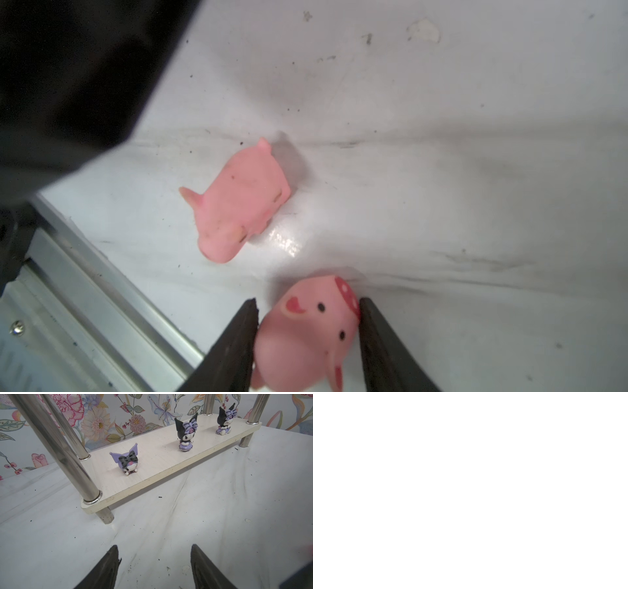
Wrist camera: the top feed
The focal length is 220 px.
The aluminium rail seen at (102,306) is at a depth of 5.4in.
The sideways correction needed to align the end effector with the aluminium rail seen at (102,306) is 5.0in left.
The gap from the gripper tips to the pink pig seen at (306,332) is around 0.6in.
